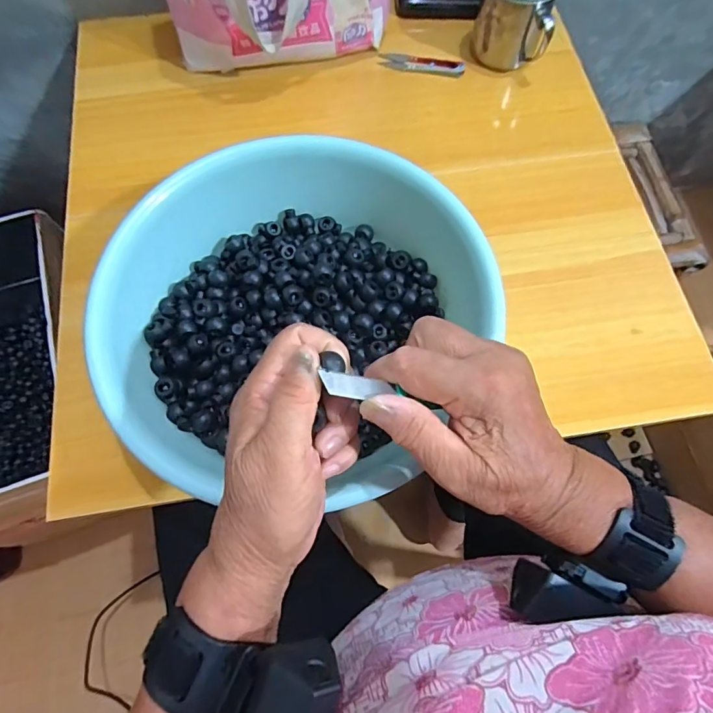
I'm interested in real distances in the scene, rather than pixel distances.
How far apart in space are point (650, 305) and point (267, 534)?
0.42 metres

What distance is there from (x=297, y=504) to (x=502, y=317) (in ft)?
0.70

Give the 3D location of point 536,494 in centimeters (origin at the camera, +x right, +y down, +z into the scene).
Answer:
(9.3, 7.1, 24.3)

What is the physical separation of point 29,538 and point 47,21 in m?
0.80

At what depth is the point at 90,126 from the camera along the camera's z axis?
52.6cm

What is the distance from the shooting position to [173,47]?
56.8 cm

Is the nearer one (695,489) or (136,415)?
(136,415)

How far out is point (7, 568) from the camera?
823mm

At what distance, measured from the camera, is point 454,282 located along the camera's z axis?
39.3 cm

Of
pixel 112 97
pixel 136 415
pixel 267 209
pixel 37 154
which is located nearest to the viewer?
pixel 136 415

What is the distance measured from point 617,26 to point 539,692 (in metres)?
0.82

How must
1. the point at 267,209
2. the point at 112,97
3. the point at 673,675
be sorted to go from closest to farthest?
the point at 673,675 < the point at 267,209 < the point at 112,97

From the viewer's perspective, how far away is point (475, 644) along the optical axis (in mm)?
252

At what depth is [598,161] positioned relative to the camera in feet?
1.64

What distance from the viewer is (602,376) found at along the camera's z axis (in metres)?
0.44

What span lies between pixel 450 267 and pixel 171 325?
23.4cm

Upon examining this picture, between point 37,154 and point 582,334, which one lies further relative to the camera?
point 37,154

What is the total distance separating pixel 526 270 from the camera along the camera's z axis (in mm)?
477

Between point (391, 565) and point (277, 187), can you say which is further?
point (391, 565)

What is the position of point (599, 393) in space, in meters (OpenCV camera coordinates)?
(0.222, 0.033, 0.431)

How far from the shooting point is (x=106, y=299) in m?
0.35

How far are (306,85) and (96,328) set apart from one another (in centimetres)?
38.6

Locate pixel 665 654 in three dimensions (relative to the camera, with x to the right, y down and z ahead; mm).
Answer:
(130, 125, 199)
